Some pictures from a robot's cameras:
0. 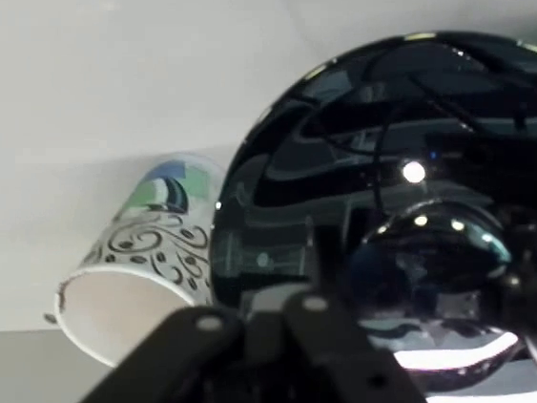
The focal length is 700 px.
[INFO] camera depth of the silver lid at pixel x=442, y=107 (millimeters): 174
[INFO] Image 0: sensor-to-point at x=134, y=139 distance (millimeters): 440
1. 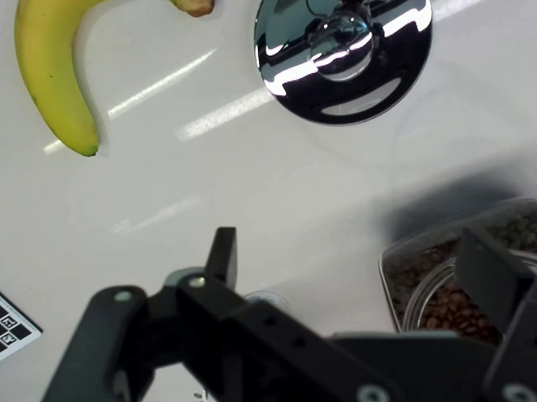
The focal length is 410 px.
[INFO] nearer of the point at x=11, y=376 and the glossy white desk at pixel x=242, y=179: glossy white desk at pixel x=242, y=179
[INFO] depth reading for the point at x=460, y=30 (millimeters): 297
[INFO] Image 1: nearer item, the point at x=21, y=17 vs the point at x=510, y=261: point at x=510, y=261
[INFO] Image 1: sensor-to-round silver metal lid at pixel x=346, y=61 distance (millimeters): 318
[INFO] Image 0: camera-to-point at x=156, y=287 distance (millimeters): 395
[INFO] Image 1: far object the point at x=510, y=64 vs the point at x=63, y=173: point at x=63, y=173
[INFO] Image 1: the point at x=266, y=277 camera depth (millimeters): 446
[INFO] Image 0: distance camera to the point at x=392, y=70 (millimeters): 177
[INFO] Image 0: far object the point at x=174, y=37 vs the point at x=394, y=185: point at x=174, y=37
